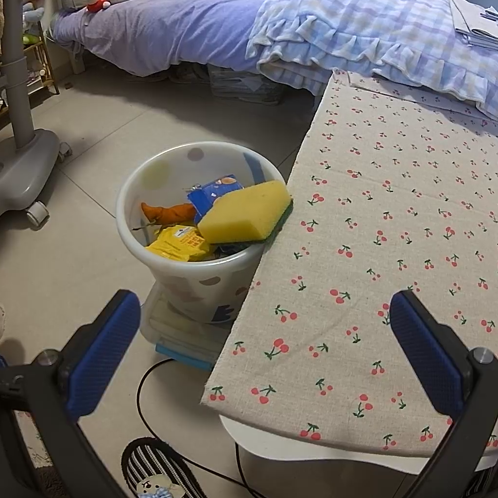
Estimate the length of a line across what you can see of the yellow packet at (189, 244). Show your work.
Real size ~ 6.5 cm
Edges: (155, 238), (213, 248)
Size in pixels = sqrt((213 - 155)**2 + (248 - 238)**2) = 59 px
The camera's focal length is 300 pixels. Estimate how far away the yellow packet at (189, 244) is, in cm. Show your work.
Depth = focal length * real size / size in pixels = 300 * 6.5 / 59 = 33.1 cm
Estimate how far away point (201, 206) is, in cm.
33.8
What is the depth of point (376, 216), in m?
0.289
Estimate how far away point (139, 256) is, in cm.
25.7
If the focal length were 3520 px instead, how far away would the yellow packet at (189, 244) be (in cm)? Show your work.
Depth = focal length * real size / size in pixels = 3520 * 6.5 / 59 = 387.8 cm
